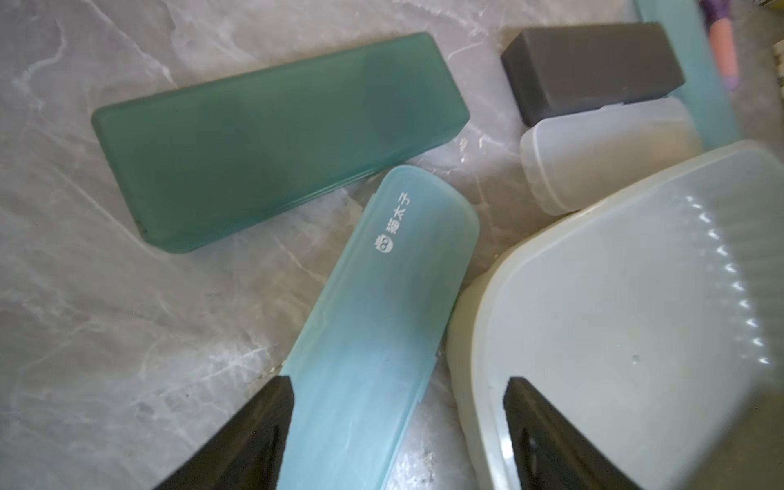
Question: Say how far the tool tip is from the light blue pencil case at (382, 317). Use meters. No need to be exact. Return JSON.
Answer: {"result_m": 0.06}

